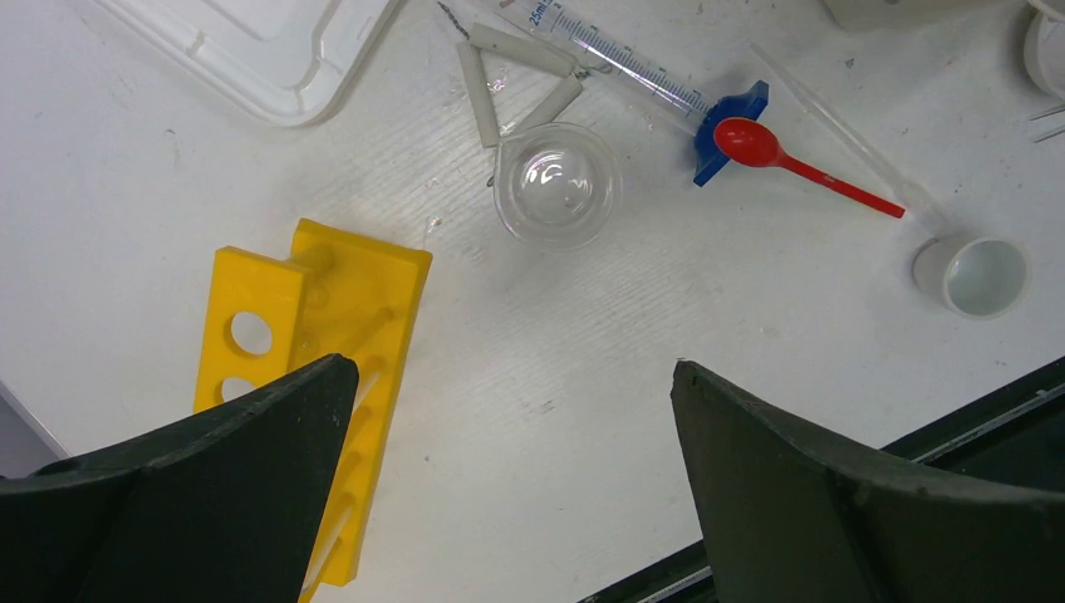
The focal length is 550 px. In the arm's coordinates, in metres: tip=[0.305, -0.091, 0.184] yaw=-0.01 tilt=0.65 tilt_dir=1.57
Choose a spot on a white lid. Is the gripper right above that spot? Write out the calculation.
White lid: pixel (251, 52)
Spot straight below the gripper: (526, 267)
Gap right in the picture ≈ -0.148 m
Gap up in the picture ≈ 0.119 m
Picture right, in the arm's axes = (cos(yaw), sin(yaw)) = (cos(-0.01), sin(-0.01)) = (1.000, -0.010)
Picture up, in the arm's axes = (-sin(yaw), cos(yaw)) = (0.010, 1.000)
Move = gap right × picture right + gap up × picture up = -0.148 × (1.000, -0.010) + 0.119 × (0.010, 1.000) = (-0.147, 0.120) m
Goal = tip + move = (0.305, -0.091) + (-0.147, 0.120) = (0.158, 0.029) m
Distance to move = √((-0.147)² + 0.120²) = 0.190 m
Lined up (within 0.02 m)? 0.190 ≥ 0.02, so no
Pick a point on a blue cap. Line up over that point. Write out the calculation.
Blue cap: pixel (712, 156)
Spot straight below the gripper: (526, 267)
Gap right in the picture ≈ 0.091 m
Gap up in the picture ≈ 0.062 m
Picture right, in the arm's axes = (cos(yaw), sin(yaw)) = (cos(-0.01), sin(-0.01)) = (1.000, -0.010)
Picture up, in the arm's axes = (-sin(yaw), cos(yaw)) = (0.010, 1.000)
Move = gap right × picture right + gap up × picture up = 0.091 × (1.000, -0.010) + 0.062 × (0.010, 1.000) = (0.092, 0.061) m
Goal = tip + move = (0.305, -0.091) + (0.092, 0.061) = (0.397, -0.030) m
Distance to move = √(0.092² + 0.061²) = 0.110 m
Already lined up (within 0.02 m)? 0.110 ≥ 0.02, so no
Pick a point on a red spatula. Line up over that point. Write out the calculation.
Red spatula: pixel (804, 167)
Spot straight below the gripper: (526, 267)
Gap right in the picture ≈ 0.140 m
Gap up in the picture ≈ 0.057 m
Picture right, in the arm's axes = (cos(yaw), sin(yaw)) = (cos(-0.01), sin(-0.01)) = (1.000, -0.010)
Picture up, in the arm's axes = (-sin(yaw), cos(yaw)) = (0.010, 1.000)
Move = gap right × picture right + gap up × picture up = 0.140 × (1.000, -0.010) + 0.057 × (0.010, 1.000) = (0.141, 0.056) m
Goal = tip + move = (0.305, -0.091) + (0.141, 0.056) = (0.446, -0.035) m
Distance to move = √(0.141² + 0.056²) = 0.152 m
Already lined up (within 0.02 m)? 0.152 ≥ 0.02, so no
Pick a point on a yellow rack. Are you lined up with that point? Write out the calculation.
Yellow rack: pixel (366, 289)
Spot straight below the gripper: (526, 267)
Gap right in the picture ≈ -0.093 m
Gap up in the picture ≈ -0.011 m
Picture right, in the arm's axes = (cos(yaw), sin(yaw)) = (cos(-0.01), sin(-0.01)) = (1.000, -0.010)
Picture up, in the arm's axes = (-sin(yaw), cos(yaw)) = (0.010, 1.000)
Move = gap right × picture right + gap up × picture up = -0.093 × (1.000, -0.010) + (-0.011) × (0.010, 1.000) = (-0.093, -0.010) m
Goal = tip + move = (0.305, -0.091) + (-0.093, -0.010) = (0.212, -0.101) m
Distance to move = √((-0.093)² + (-0.010)²) = 0.094 m
Lined up (within 0.02 m)? 0.094 ≥ 0.02, so no
